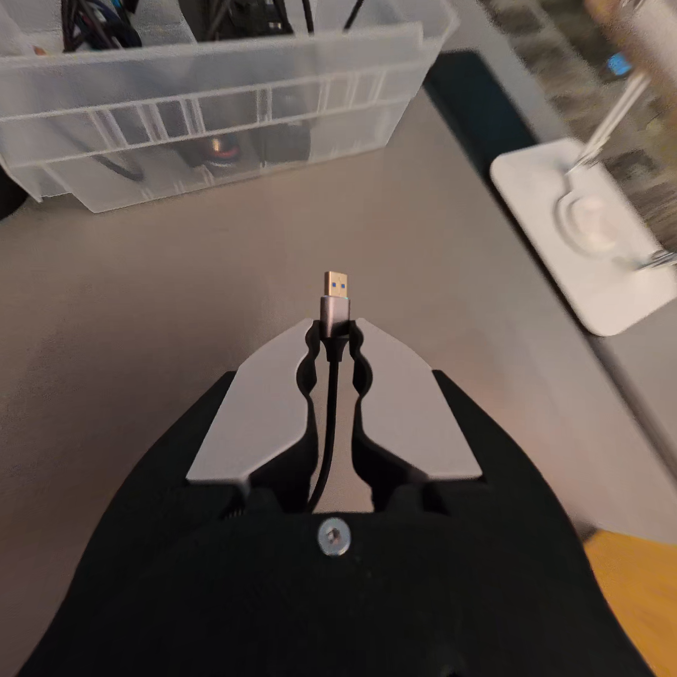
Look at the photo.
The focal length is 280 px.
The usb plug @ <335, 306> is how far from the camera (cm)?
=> 13.7
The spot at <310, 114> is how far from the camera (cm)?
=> 21.1
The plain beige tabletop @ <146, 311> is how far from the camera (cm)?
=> 19.9
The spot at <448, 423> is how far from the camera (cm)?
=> 7.6
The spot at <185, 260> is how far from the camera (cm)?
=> 21.5
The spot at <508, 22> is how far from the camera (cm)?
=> 186.5
